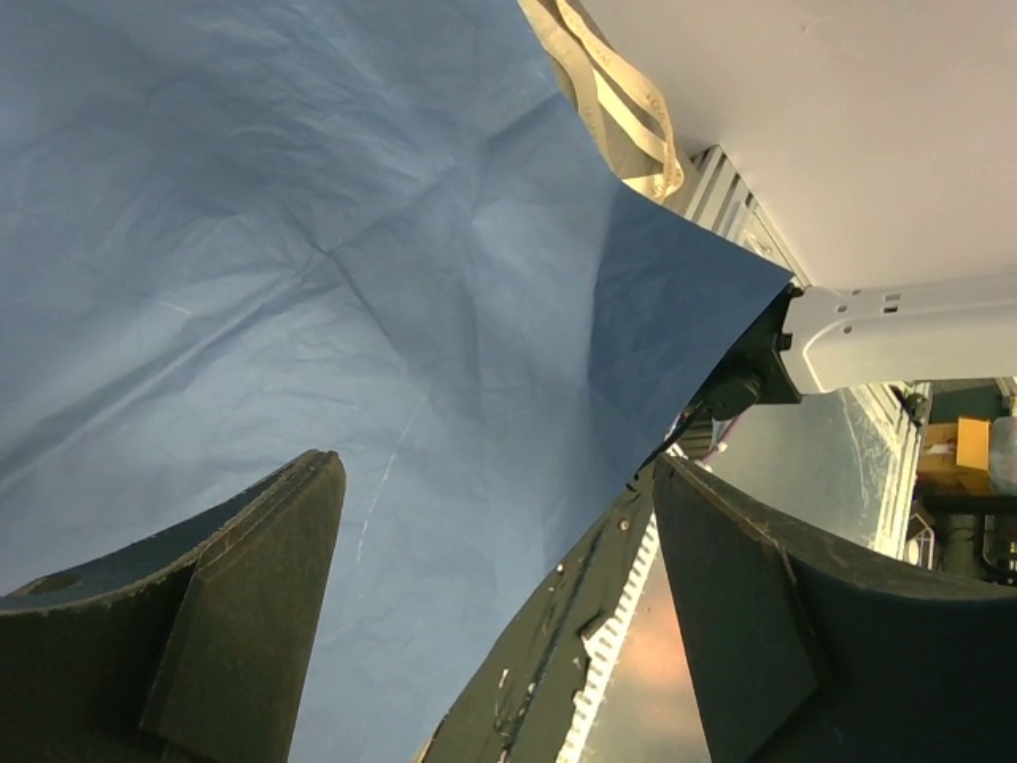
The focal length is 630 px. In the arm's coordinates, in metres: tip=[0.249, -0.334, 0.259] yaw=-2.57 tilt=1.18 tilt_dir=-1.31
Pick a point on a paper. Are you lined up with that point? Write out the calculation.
Paper: pixel (302, 223)
Where the gripper would land if lowered vertically: (232, 489)
Gap right in the picture ≈ 0.026 m
Gap up in the picture ≈ 0.162 m
Picture right, in the arm's axes = (cos(yaw), sin(yaw)) = (cos(-2.57), sin(-2.57)) = (-0.841, -0.541)
Picture up, in the arm's axes = (-sin(yaw), cos(yaw)) = (0.541, -0.841)
Move = gap right · picture right + gap up · picture up = 0.026 · (-0.841, -0.541) + 0.162 · (0.541, -0.841) = (0.066, -0.150) m
Target = tip + move = (0.249, -0.334) + (0.066, -0.150) = (0.315, -0.484) m
Distance to move = √(0.066² + (-0.150)²) = 0.164 m
Lined up (within 0.02 m)? 0.164 ≥ 0.02, so no
